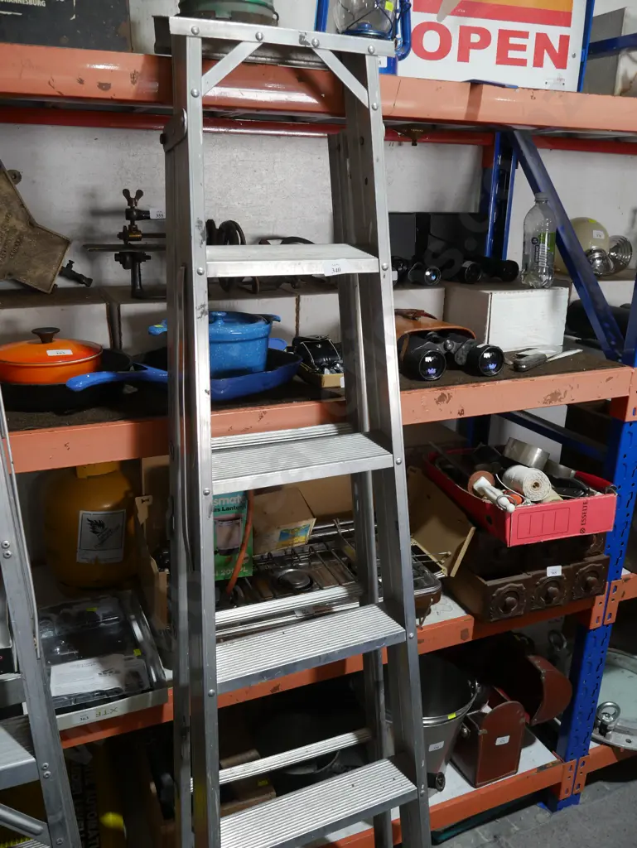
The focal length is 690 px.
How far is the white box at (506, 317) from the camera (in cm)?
174.2
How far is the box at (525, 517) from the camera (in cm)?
156.9
